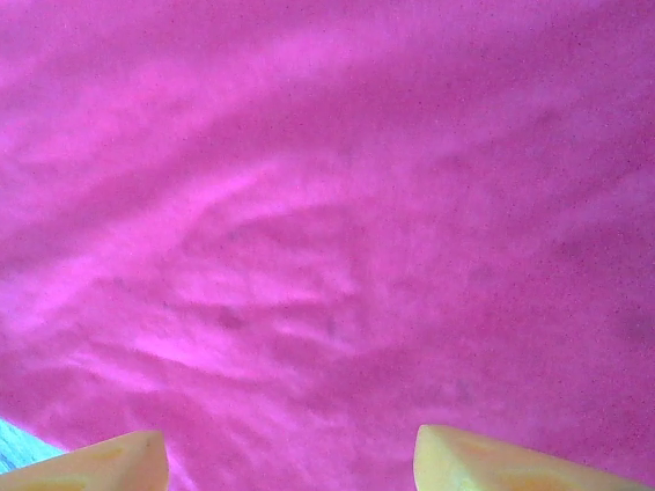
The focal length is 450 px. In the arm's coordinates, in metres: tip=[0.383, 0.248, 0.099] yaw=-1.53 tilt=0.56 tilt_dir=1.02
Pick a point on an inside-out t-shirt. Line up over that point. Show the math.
Inside-out t-shirt: at (285, 232)
Spot straight below the gripper: (392, 347)
Error right in the image ≈ -0.041 m
Error up in the image ≈ 0.042 m
Image right, in the arm's axes = (cos(yaw), sin(yaw)) = (cos(-1.53), sin(-1.53)) = (0.041, -0.999)
Image up, in the arm's axes = (-sin(yaw), cos(yaw)) = (0.999, 0.041)
Move = error right * image right + error up * image up = -0.041 * (0.041, -0.999) + 0.042 * (0.999, 0.041) = (0.040, 0.043) m
New position = tip + move = (0.383, 0.248) + (0.040, 0.043) = (0.423, 0.291) m
Distance to move = sqrt(0.040^2 + 0.043^2) = 0.059 m
Lined up already (within 0.02 m)? 0.059 >= 0.02, so no
